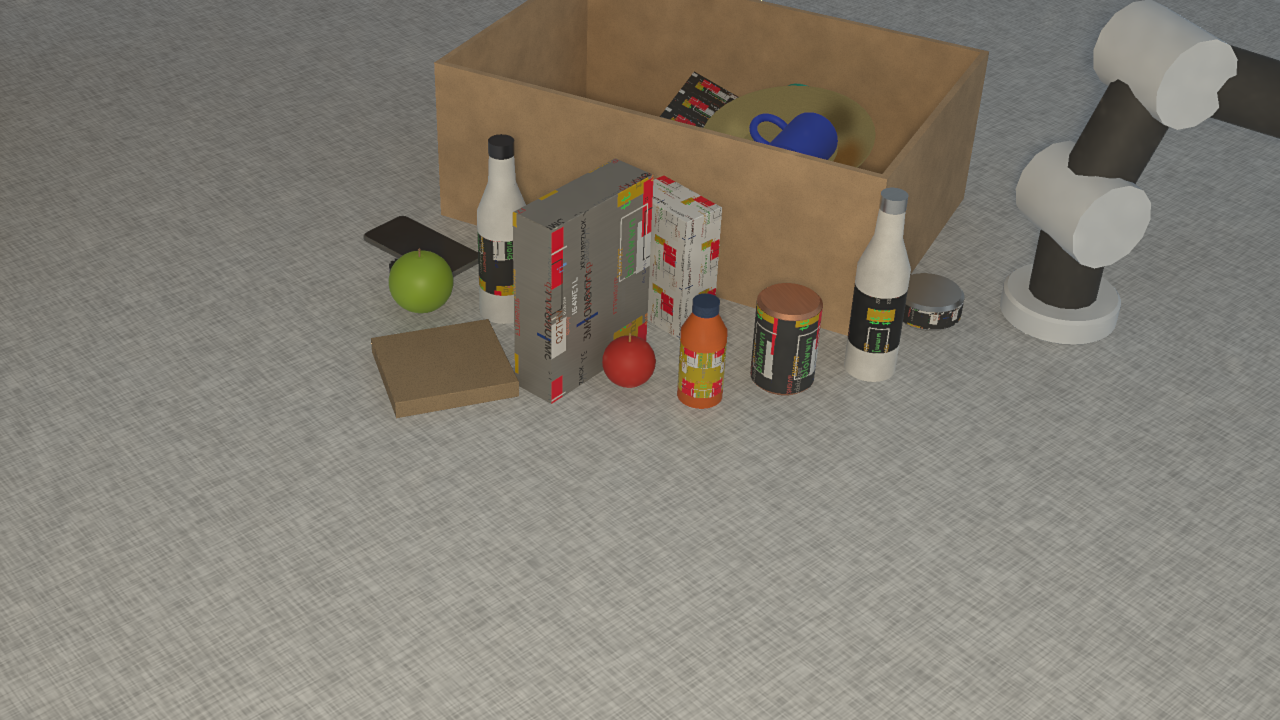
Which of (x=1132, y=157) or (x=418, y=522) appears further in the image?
(x=1132, y=157)

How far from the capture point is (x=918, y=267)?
2.038 m

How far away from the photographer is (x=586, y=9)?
2.301 meters

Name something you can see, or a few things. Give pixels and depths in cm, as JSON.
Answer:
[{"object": "box", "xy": [580, 276], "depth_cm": 171.5}, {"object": "bottle", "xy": [880, 294], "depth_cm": 175.9}]

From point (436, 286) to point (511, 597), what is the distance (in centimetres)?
49.0

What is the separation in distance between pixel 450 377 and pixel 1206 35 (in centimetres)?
91.6

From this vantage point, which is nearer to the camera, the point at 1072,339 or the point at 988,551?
the point at 988,551

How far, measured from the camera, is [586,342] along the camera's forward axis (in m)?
1.776

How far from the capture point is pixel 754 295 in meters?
1.936

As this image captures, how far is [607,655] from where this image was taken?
1.460 metres

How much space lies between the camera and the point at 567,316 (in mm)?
1726

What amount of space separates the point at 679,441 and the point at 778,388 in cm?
14.3

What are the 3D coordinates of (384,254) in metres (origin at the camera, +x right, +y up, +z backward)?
(-0.327, 0.135, -2.020)

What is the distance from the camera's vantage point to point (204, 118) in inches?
90.98

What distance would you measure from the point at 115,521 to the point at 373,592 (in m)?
0.287

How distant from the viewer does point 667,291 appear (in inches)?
73.37

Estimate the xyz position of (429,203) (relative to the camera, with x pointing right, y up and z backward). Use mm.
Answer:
(-284, 211, -2130)

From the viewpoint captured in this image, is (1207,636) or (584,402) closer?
(1207,636)
